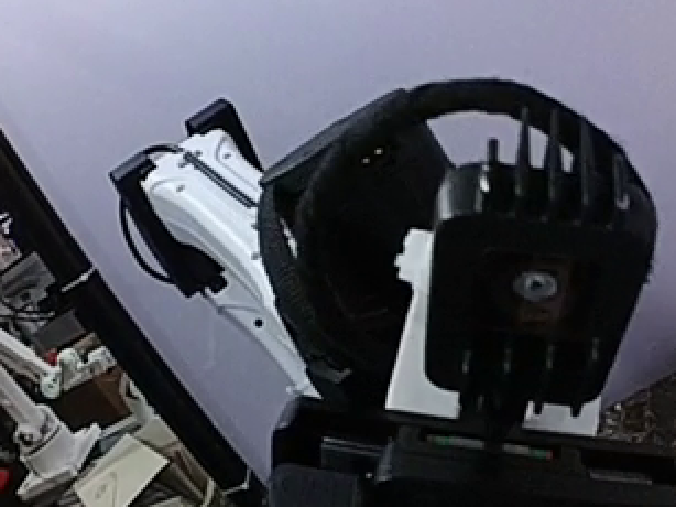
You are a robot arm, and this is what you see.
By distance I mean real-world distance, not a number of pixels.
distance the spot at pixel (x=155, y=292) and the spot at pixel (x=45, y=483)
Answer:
~70.0 cm.
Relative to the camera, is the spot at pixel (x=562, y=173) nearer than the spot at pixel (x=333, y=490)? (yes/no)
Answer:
Yes.
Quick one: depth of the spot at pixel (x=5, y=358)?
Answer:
~123.3 cm.
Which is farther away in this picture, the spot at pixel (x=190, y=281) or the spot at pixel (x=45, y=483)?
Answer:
The spot at pixel (x=45, y=483).
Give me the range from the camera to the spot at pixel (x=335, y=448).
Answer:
~17.4 cm.
